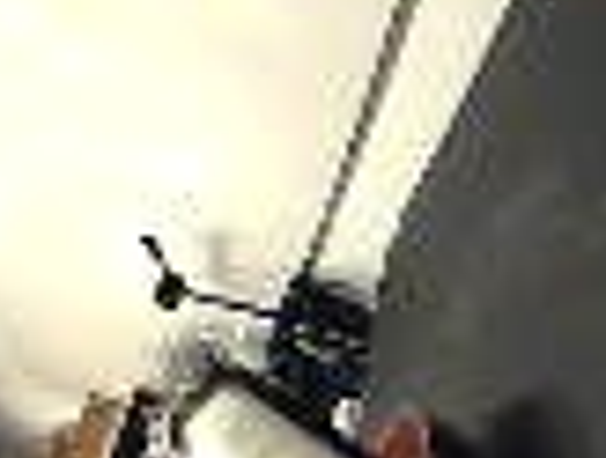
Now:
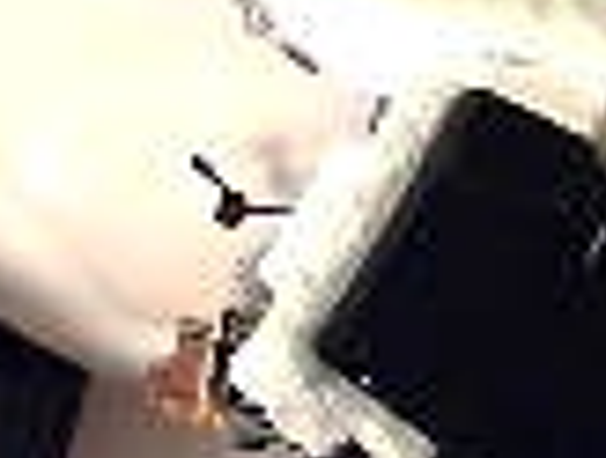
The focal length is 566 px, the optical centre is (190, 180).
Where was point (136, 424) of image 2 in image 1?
out of view
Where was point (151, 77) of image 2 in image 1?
[119, 155]
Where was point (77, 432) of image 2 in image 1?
out of view
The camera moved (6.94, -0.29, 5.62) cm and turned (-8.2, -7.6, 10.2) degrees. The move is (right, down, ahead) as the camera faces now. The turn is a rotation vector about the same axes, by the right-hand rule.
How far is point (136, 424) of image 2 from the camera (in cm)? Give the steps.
Same point in image 1: out of view, so can't triangulate
Depth ≈ 609.5 cm
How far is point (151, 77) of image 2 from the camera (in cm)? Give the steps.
Same point in image 1: (119, 155)
Lens distortion: small
Without the rotation = (119, 155) rotated by (8.2, 7.6, -10.2) degrees = (183, 80)
Disparity in x = 183 - 151 = 32 px
Pixels from centre = 183 - 190 = -7 px
Depth = (focal length * move right - pixels from centre * move ahead) / disparity = (566 * 6.94 - (-7) * 5.62) / 32 = (3928.04 - (-39.34)) / 32 = 3967.38 / 32 = 124.0 cm
